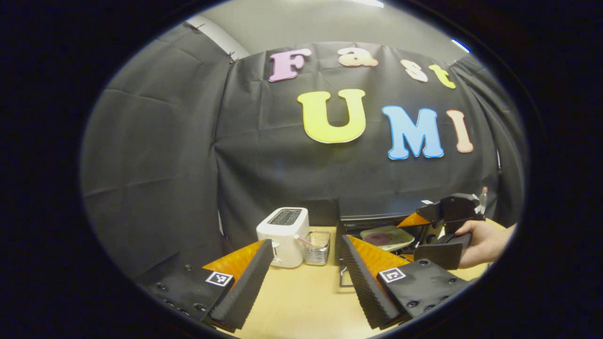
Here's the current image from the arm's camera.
Compare the depth of point (396, 219) and point (429, 158); which is closer to the camera? Tell me briefly.
Answer:
In the comparison between point (396, 219) and point (429, 158), the closer to the camera is point (396, 219).
What's the distance from my viewpoint to point (188, 119)? Tell me briefly.
Answer:
The camera is separated from point (188, 119) by 571 millimeters.
What's the z-distance of point (404, 80) from the camera? Tell me briefly.
Answer:
The depth of point (404, 80) is 593 millimeters.
Point (384, 125) and point (404, 80): distance? Tell me briefly.
Answer:
Measured in 3D, the distance from point (384, 125) to point (404, 80) is 440 millimeters.
what is distance of point (283, 199) to the camera
Tell me briefly.
Answer:
From where the picture was taken, point (283, 199) is about 764 millimeters away.
Please report the distance between the lens and point (286, 111). Tell me briefly.
Answer:
The z-distance from the camera to point (286, 111) is 738 millimeters.
